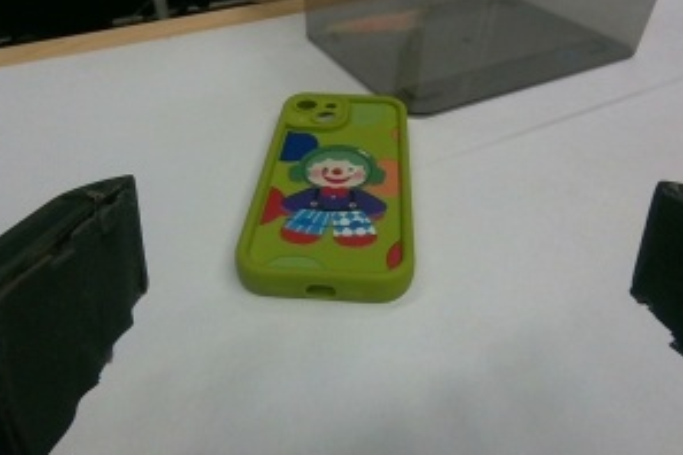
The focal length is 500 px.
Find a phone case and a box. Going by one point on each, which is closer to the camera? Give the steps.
Phone case: pixel (327, 233), depth ≈ 22.1 cm
Box: pixel (477, 1), depth ≈ 28.2 cm
Comparison: 22.1 < 28.2
Closer to the camera: phone case
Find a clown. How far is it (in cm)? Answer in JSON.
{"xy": [336, 168], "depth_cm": 25.8}
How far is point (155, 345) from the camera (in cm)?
18.9
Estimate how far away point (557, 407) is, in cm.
17.1
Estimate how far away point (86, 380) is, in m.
0.07
